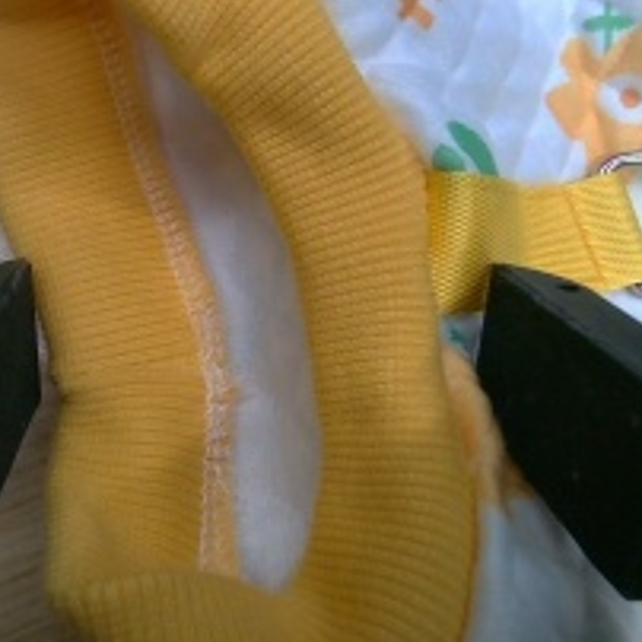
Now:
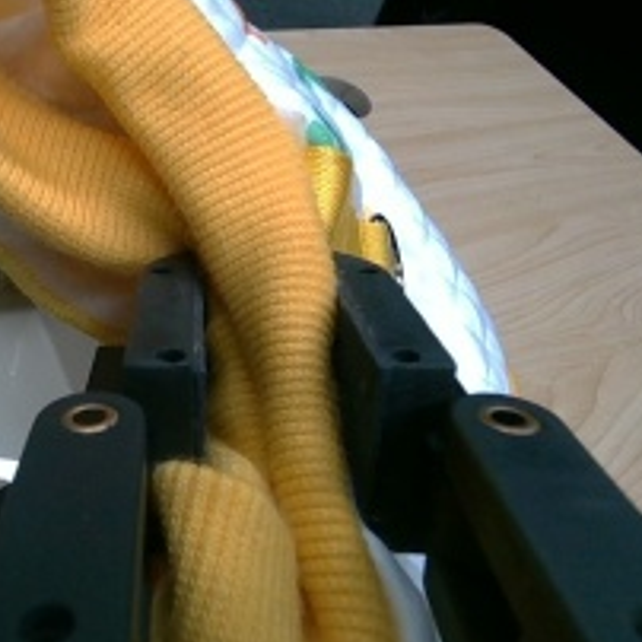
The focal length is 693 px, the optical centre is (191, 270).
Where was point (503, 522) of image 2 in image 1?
on the gripper
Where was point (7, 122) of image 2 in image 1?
moved
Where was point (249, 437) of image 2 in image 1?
moved
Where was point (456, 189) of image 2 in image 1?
out of view
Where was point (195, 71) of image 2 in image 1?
moved
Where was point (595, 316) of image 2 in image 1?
out of view
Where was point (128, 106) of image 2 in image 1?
moved
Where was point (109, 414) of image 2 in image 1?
on the gripper
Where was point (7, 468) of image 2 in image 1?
out of view
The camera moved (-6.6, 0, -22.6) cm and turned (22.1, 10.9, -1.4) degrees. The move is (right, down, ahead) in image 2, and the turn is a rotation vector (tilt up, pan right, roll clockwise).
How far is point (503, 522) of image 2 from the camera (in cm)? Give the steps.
In image 1: it moves with the camera, so can't triangulate
Depth ≈ 5.8 cm
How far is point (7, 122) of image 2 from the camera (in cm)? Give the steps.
In image 1: it moved, so can't triangulate
Depth ≈ 10.0 cm
